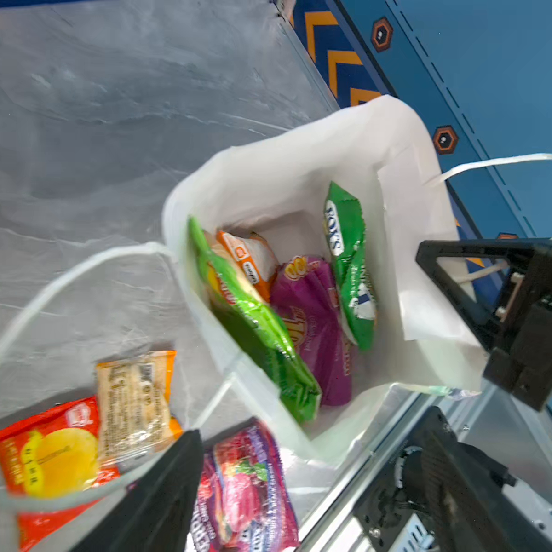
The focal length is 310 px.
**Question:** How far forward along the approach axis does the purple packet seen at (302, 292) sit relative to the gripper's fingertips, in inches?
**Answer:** 7.7in

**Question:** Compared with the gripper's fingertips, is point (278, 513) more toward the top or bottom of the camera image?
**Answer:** Bottom

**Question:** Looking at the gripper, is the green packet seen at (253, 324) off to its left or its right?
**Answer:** Left

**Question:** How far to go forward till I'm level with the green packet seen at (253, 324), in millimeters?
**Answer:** 121mm

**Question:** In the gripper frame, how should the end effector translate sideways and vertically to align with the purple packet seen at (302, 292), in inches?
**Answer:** Left 0.3in / down 2.5in

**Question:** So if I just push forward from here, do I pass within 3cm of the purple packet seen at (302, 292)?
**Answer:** No

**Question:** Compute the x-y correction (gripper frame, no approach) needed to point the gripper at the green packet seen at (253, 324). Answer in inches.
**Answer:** Left 1.6in / down 1.7in

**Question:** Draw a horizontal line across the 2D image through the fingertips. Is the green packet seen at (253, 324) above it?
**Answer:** Yes

